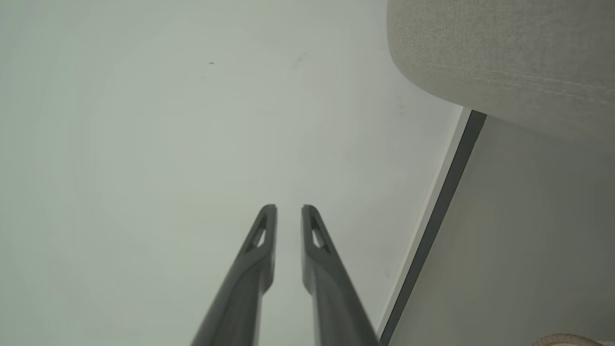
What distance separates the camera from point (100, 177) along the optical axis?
0.554 metres

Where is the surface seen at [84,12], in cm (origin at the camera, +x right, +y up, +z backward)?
(-38.2, 27.7, -43.9)

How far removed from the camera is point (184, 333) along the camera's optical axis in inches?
30.56

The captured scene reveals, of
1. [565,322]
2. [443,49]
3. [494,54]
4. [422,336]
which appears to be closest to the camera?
[494,54]

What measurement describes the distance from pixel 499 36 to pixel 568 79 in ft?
0.191

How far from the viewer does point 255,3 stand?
18.63 inches

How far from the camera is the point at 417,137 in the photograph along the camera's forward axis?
612 mm

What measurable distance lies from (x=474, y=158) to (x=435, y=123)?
13.5 cm

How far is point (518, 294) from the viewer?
49.3cm

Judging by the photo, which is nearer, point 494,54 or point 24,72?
point 494,54

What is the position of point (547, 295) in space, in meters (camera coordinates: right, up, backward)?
(0.411, -0.209, -0.444)

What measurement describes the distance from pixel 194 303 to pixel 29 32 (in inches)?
28.24

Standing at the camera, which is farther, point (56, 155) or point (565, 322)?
point (56, 155)

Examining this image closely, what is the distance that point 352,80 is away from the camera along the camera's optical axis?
546mm

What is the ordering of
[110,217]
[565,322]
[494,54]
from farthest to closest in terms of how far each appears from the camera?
[110,217] > [565,322] > [494,54]

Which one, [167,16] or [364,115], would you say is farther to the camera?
[364,115]

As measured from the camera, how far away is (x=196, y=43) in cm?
48.4

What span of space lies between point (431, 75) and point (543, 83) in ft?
0.463

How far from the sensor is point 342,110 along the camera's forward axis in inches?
22.31

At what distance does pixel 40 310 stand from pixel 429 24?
3.671ft

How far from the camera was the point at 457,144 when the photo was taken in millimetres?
614

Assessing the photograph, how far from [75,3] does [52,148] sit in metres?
0.286

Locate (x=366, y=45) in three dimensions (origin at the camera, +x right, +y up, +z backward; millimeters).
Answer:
(108, 238, -525)
